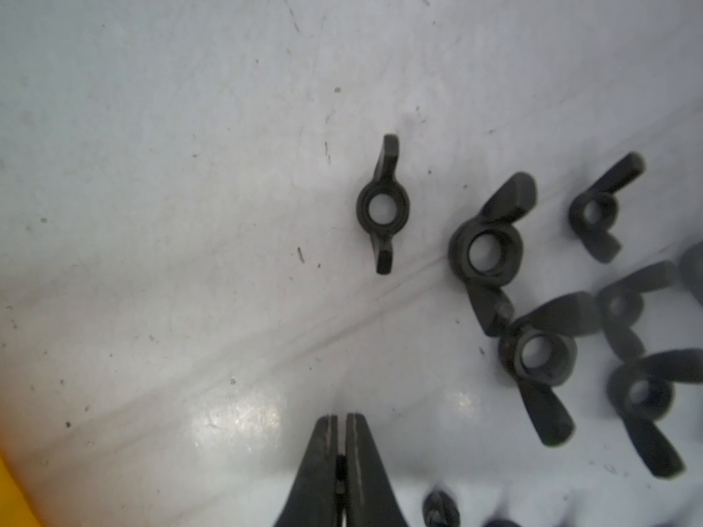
* **viewer distance to point (x=124, y=457) (cm):** 10.5
* **point (x=419, y=131) range from camera (cm):** 9.2
* **point (x=283, y=135) distance from lens (cm):** 9.4
* **Euclidean point (x=21, y=99)–point (x=124, y=457) (cm):** 12.0
